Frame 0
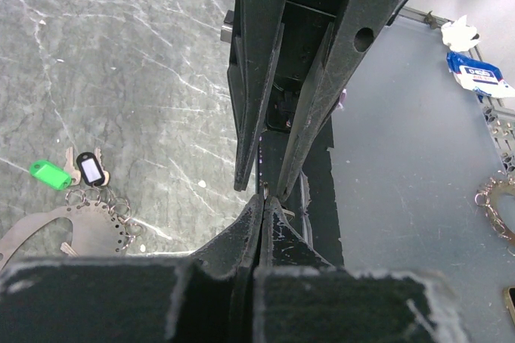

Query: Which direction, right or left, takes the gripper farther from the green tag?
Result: right
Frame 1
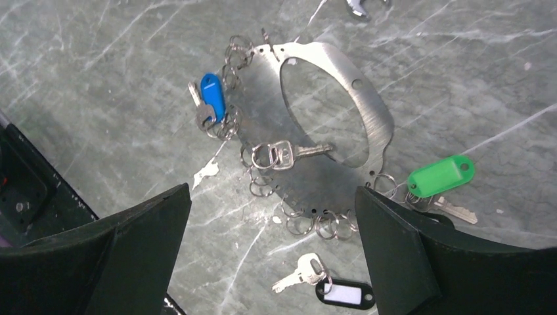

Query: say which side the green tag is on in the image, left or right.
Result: right
